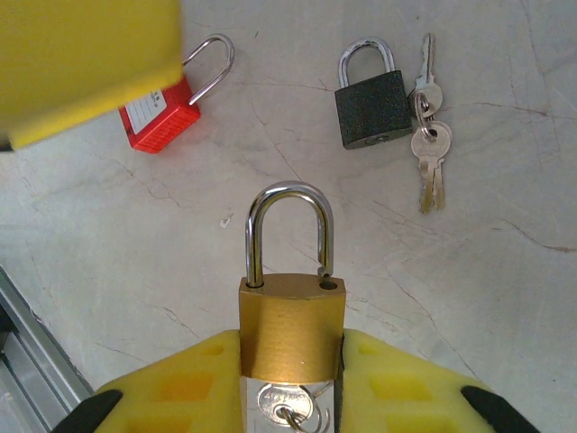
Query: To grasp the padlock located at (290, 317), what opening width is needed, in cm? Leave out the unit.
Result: 2.4
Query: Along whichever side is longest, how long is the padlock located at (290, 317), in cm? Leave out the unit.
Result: 4.6
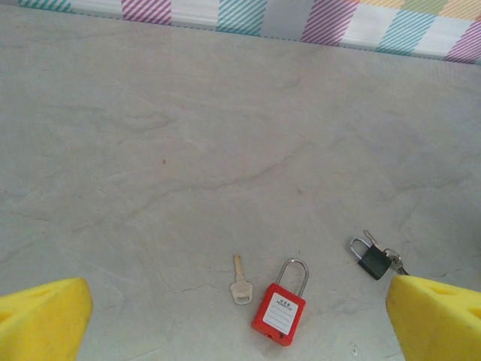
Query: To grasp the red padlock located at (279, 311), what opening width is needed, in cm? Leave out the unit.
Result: 4.1
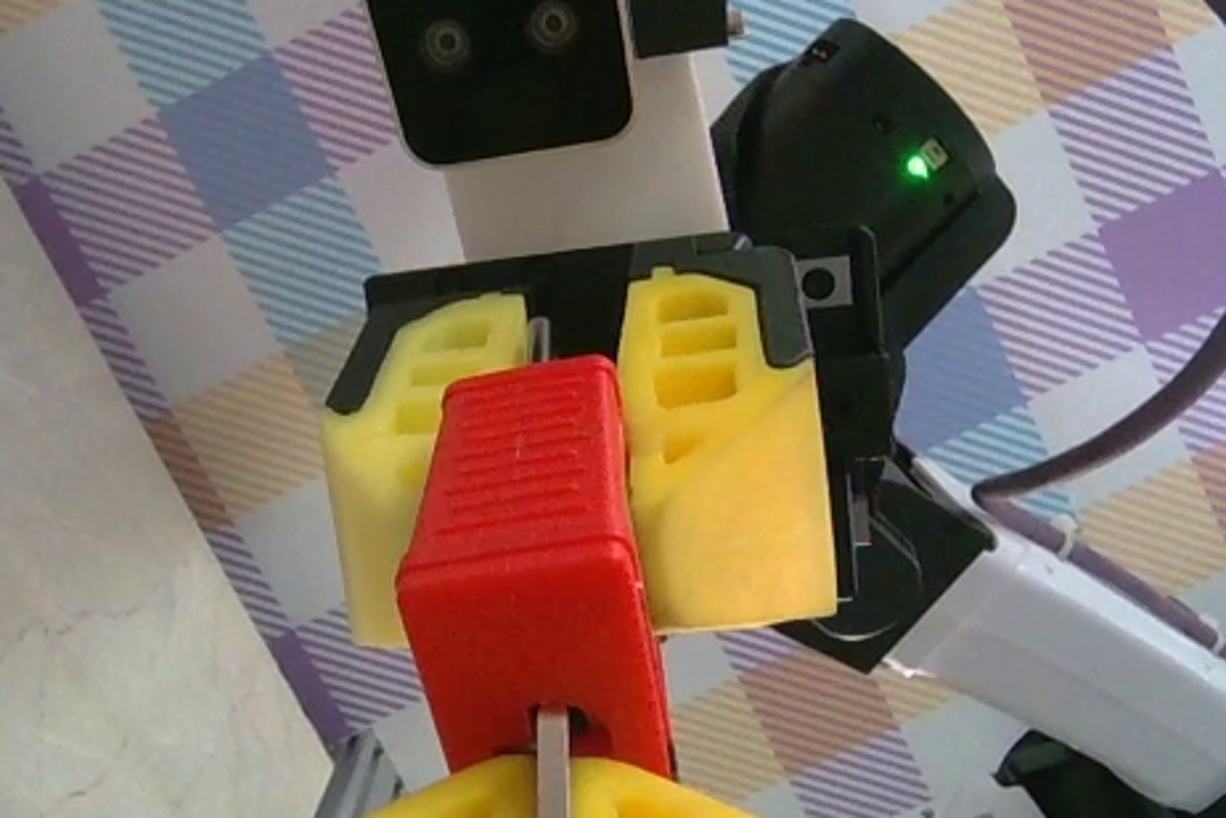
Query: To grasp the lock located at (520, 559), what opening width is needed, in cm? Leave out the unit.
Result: 2.0
